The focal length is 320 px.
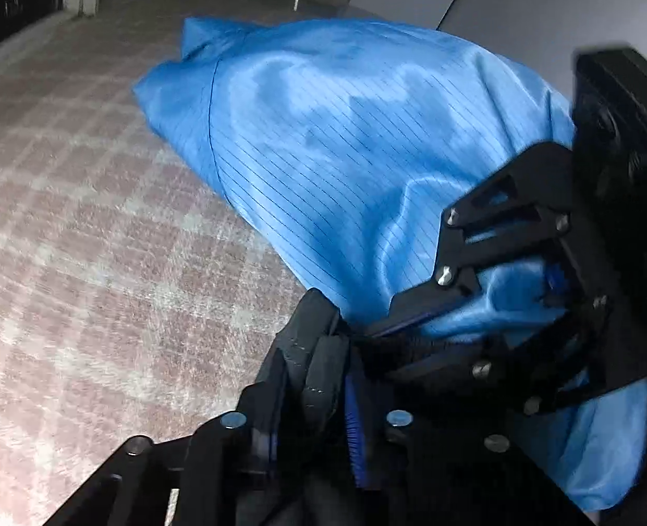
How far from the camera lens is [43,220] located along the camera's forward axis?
0.498 feet

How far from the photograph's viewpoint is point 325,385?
0.336ft

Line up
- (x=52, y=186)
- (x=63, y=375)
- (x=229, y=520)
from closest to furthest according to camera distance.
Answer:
(x=229, y=520) → (x=63, y=375) → (x=52, y=186)

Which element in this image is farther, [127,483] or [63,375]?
[63,375]

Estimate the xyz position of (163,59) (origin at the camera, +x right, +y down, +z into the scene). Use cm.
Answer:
(-17.9, -23.2, 27.7)

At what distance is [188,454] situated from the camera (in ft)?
0.20

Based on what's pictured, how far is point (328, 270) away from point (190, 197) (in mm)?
110

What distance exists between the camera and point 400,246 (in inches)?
6.48

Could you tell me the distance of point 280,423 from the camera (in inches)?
3.16

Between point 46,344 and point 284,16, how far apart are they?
0.62 meters

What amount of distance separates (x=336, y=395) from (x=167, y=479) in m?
0.06

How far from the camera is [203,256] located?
0.609 feet

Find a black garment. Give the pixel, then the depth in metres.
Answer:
(317,364), 0.109 metres

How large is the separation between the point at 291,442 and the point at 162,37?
1.514 feet

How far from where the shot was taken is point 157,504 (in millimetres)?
52

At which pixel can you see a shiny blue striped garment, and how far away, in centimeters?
(349, 139), 16.7 centimeters

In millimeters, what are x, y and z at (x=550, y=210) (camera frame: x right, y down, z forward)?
(70, -17, 80)

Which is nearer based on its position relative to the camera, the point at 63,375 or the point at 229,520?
the point at 229,520

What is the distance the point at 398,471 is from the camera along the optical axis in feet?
0.20
